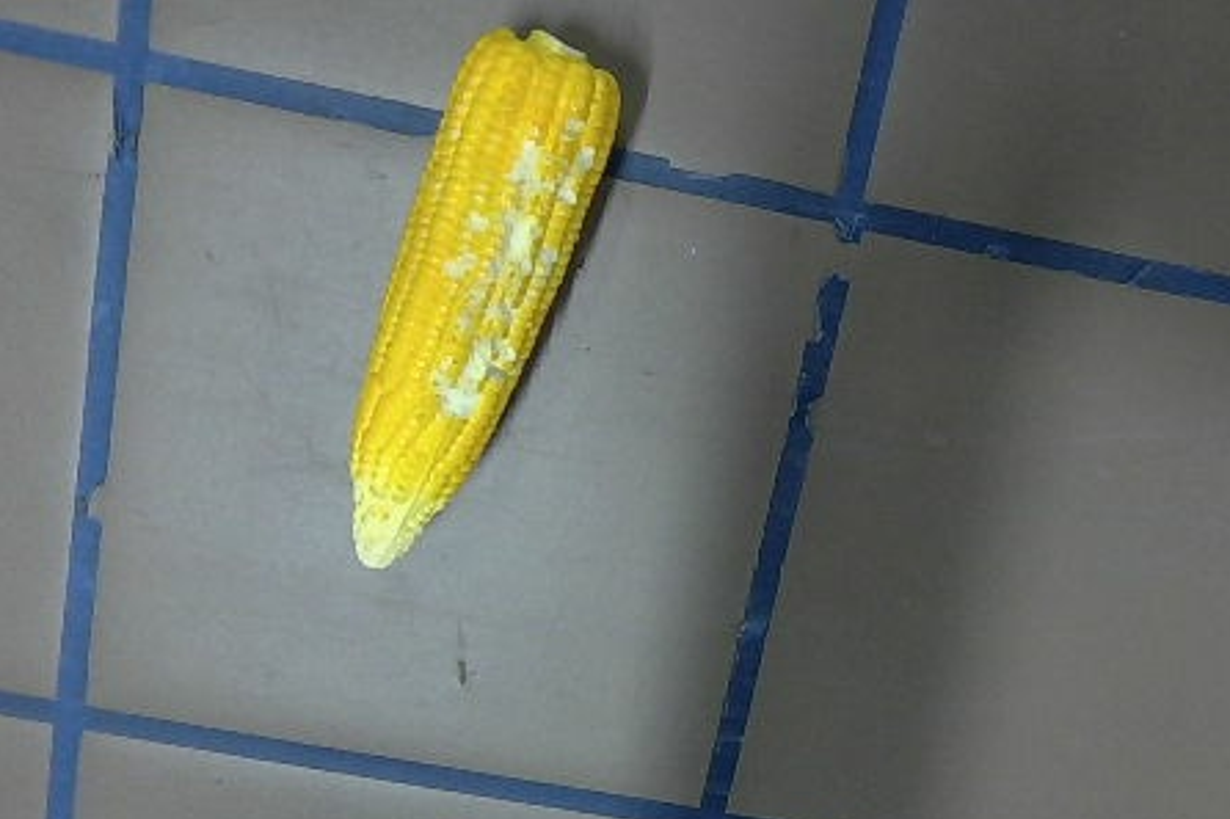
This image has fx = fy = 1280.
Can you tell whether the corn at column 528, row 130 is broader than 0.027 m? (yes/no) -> Yes.
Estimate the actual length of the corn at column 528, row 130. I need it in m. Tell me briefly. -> Somewhere around 0.181 m.
